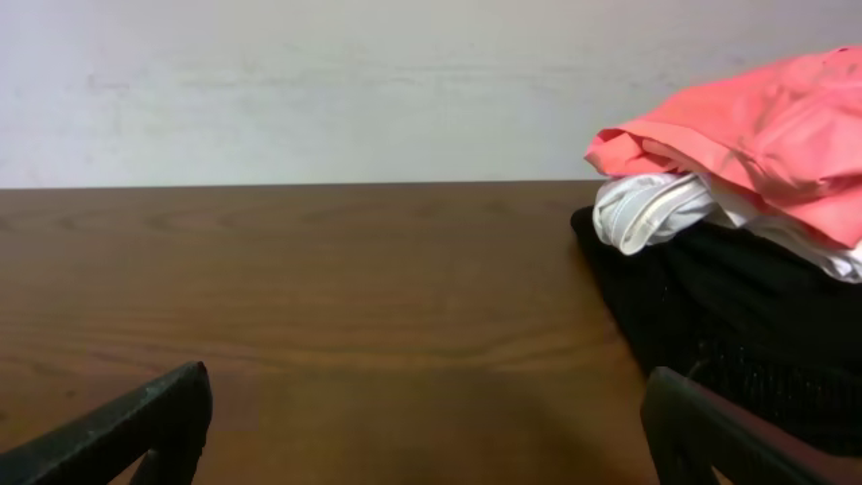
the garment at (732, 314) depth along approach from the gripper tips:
15.6 centimetres.
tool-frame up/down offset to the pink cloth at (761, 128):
Up: 2.9 centimetres.
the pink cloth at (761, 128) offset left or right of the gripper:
Right: 18.2 centimetres.
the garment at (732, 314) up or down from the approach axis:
Down.
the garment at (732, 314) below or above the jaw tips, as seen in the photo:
Above.
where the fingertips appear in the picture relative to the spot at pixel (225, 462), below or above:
Above.
